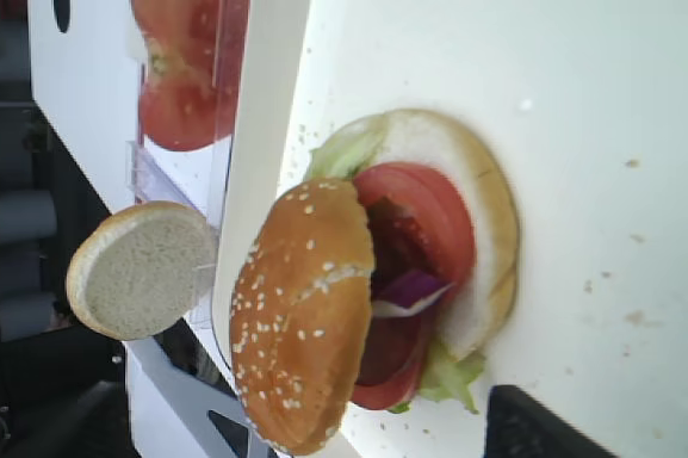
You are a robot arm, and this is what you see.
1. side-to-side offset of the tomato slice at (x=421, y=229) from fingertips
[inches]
1.4 inches right
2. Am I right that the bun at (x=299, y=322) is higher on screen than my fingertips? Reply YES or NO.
YES
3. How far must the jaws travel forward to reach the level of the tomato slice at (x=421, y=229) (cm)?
7.3 centimetres
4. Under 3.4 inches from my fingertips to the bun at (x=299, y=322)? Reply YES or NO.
YES
